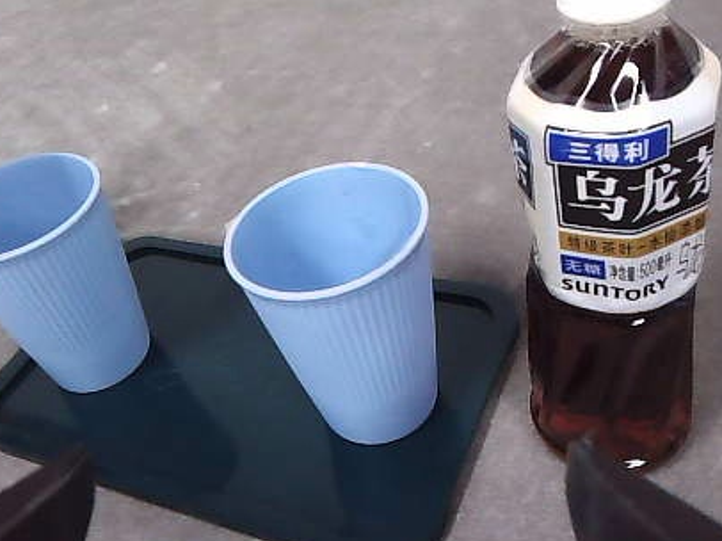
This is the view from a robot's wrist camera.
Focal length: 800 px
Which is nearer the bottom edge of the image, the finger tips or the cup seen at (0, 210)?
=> the finger tips
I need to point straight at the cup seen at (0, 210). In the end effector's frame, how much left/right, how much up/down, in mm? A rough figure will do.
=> left: 168, down: 45
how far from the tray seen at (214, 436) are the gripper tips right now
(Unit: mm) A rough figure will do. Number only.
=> 274
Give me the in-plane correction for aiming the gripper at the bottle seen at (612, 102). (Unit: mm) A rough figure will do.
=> right: 77, up: 38
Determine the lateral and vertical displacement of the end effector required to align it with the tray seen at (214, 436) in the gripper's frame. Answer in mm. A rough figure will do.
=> left: 56, down: 139
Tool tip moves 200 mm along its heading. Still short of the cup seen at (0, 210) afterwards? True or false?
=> true
